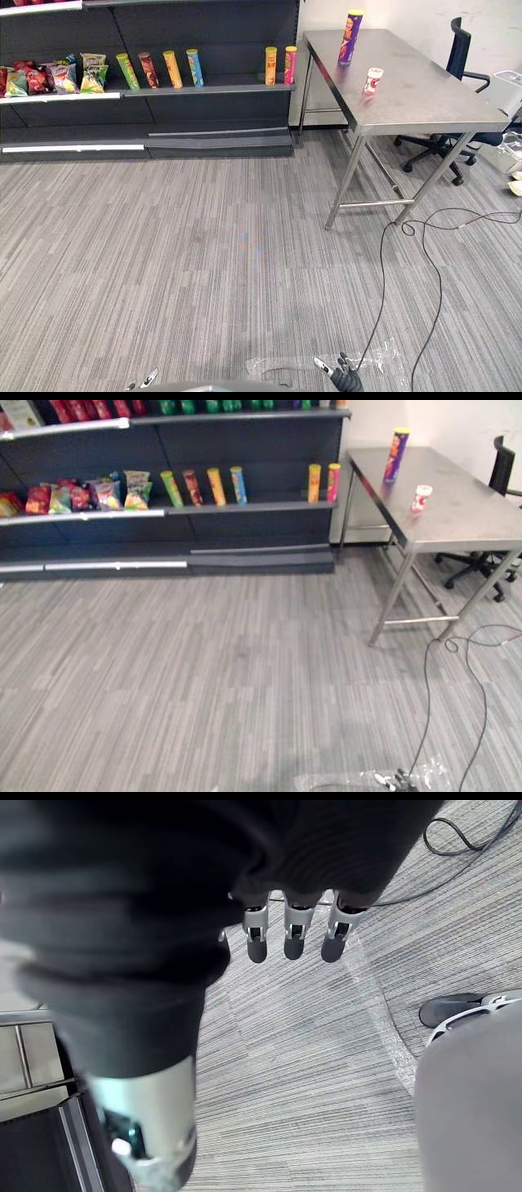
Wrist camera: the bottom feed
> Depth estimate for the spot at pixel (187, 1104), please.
6.8cm
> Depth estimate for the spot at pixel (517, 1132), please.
15.9cm
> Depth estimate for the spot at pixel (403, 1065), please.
55.5cm
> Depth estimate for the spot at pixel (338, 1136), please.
64.9cm
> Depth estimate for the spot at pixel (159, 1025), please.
5.3cm
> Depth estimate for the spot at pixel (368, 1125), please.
60.5cm
